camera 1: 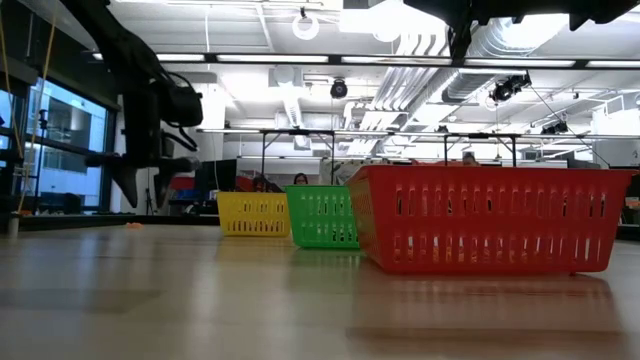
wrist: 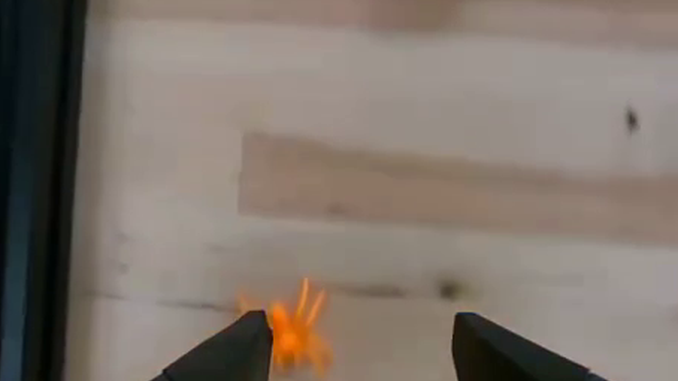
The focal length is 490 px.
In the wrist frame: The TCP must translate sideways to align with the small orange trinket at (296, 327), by 18 mm left.
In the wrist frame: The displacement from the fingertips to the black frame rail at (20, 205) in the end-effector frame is 90 mm left, 24 mm up and 26 mm forward.
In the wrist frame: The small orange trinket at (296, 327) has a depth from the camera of 141 mm.
